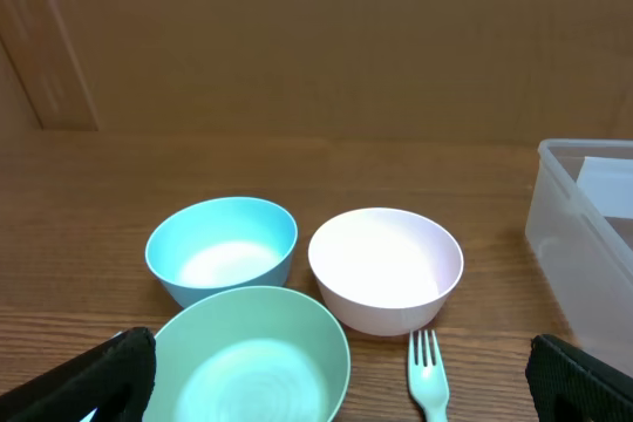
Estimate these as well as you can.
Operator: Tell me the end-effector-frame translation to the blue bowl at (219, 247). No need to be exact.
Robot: Left 118mm, down 116mm, forward 237mm.
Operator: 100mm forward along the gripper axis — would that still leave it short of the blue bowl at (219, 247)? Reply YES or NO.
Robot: YES.
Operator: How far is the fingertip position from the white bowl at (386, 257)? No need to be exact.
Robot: Approximately 252mm.
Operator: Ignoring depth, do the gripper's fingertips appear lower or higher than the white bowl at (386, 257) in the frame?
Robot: Lower.
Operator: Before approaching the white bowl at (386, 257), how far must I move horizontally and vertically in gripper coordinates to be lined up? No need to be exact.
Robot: Right 37mm, down 116mm.
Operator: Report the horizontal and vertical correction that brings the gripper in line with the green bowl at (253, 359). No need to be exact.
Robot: Left 62mm, down 134mm.
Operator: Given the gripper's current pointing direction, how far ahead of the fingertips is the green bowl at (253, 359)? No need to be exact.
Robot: Approximately 120mm.
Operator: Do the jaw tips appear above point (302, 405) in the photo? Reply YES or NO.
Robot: YES.
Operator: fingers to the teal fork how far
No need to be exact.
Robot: Approximately 177mm.
